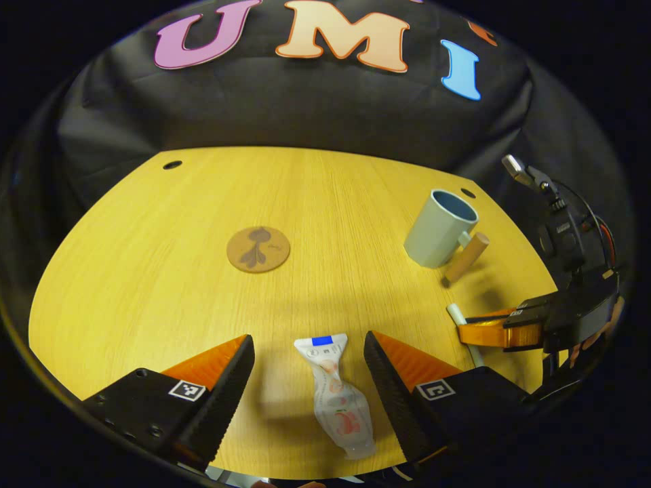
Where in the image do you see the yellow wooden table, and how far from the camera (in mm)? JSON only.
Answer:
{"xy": [162, 271], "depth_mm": 217}

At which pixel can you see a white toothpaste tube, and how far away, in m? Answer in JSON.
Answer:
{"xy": [335, 400], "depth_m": 0.135}

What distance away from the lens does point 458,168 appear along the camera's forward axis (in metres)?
0.649

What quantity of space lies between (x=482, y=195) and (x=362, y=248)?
575 mm

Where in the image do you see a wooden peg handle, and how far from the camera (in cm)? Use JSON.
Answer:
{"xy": [466, 257], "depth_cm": 21.2}

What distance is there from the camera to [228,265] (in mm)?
246

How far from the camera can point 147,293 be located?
189 millimetres

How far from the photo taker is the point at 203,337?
0.569 feet

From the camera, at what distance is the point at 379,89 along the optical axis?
17.04 inches

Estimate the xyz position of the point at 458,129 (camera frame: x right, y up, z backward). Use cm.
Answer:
(45.1, 43.1, -52.6)

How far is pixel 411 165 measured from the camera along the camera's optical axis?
0.614 meters

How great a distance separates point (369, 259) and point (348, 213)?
0.113m

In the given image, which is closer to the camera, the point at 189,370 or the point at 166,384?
the point at 166,384

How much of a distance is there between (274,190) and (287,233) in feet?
0.447

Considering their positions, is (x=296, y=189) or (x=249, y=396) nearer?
(x=249, y=396)

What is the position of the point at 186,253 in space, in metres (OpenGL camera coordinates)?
(-0.183, -0.014, -0.246)

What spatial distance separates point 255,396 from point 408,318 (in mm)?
192

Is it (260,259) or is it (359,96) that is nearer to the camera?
(260,259)

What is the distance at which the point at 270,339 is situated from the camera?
0.618 feet

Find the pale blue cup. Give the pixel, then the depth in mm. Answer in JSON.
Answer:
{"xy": [440, 228], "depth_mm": 248}

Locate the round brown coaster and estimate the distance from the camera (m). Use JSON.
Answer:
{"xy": [258, 249], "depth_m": 0.271}

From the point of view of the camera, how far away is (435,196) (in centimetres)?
27.2
